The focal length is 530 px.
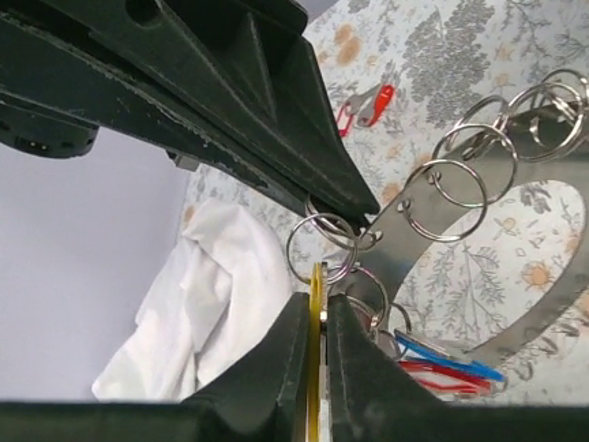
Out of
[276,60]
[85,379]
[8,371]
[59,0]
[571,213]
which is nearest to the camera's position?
[59,0]

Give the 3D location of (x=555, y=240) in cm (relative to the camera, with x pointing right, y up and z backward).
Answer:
(17.6, -1.3, -34.5)

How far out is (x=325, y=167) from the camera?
0.145 meters

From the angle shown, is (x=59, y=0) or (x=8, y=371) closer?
(x=59, y=0)

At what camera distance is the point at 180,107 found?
14.9cm

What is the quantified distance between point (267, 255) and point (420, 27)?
0.947ft

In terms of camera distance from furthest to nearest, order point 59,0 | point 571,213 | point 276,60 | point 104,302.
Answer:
point 104,302 > point 571,213 > point 276,60 > point 59,0

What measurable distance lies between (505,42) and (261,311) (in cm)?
34.5

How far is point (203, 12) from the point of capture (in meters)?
0.168

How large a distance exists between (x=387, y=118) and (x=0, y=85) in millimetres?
430

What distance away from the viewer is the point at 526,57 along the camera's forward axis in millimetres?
425

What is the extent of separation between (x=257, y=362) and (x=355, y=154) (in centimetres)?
47.4

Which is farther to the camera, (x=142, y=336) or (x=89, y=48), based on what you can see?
(x=142, y=336)

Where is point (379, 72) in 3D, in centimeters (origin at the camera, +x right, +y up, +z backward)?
(9.3, 16.1, -57.8)

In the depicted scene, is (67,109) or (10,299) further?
(10,299)

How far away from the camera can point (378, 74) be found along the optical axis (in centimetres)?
57.7

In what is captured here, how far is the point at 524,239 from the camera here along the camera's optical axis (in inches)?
14.34

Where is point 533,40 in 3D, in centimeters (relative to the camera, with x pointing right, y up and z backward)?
(19.7, 14.9, -42.6)

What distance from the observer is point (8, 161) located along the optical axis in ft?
2.400

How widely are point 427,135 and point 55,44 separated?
38.5 cm

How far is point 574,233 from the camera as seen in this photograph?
337 millimetres

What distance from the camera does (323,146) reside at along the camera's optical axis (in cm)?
15.8

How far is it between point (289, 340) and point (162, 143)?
0.248 ft
